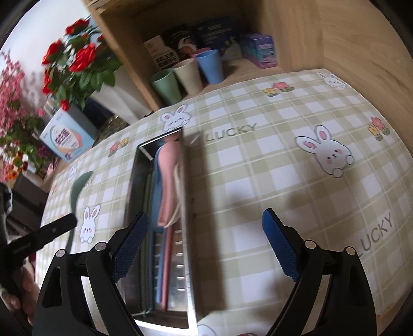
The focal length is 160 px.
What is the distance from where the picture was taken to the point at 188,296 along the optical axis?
0.381ft

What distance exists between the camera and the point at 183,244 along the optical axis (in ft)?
0.495

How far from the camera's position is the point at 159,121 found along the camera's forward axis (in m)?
0.377

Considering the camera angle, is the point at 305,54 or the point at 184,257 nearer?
the point at 184,257

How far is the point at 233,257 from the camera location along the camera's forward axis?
16.0 centimetres

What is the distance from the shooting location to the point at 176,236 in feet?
0.645

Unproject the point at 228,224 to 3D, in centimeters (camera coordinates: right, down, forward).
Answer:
(3.0, 6.4, 18.5)

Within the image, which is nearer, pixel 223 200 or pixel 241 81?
pixel 223 200

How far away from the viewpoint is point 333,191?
153 mm

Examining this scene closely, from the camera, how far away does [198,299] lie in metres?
0.129

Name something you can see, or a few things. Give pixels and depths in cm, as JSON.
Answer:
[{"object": "metal tray", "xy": [177, 275], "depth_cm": 16.5}]

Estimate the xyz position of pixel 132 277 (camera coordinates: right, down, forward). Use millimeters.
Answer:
(-91, 134, 156)

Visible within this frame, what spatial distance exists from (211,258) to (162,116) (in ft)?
1.141

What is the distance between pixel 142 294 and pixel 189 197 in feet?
0.501

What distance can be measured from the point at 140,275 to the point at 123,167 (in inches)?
9.47

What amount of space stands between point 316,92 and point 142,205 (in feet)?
1.359

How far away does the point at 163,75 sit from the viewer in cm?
39.8

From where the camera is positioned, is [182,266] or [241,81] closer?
[182,266]
